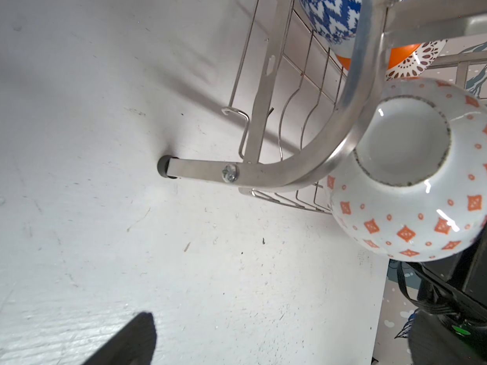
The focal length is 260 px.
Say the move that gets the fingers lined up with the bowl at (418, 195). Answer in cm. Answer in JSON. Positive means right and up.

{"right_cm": 7.2, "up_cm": 1.7}

